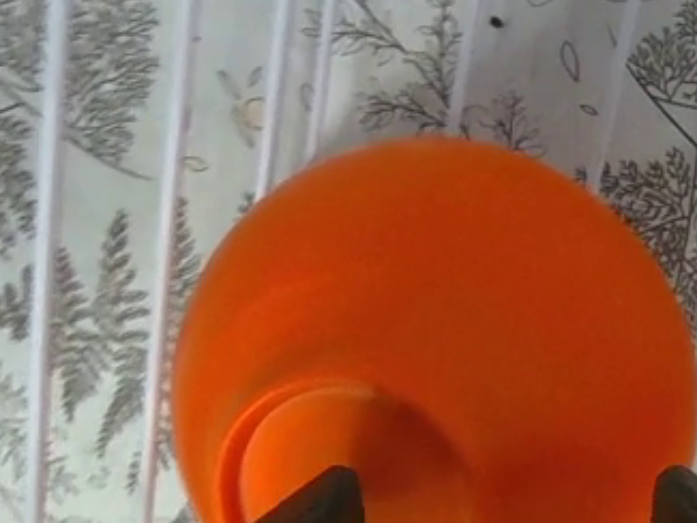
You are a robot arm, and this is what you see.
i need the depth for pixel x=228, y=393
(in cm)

16.2 cm

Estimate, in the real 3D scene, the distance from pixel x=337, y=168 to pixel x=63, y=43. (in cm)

10.5 cm

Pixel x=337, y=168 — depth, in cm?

17.9 cm

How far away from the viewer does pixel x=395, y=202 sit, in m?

0.166 m

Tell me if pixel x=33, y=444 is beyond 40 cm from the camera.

no

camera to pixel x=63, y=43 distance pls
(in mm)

252 mm

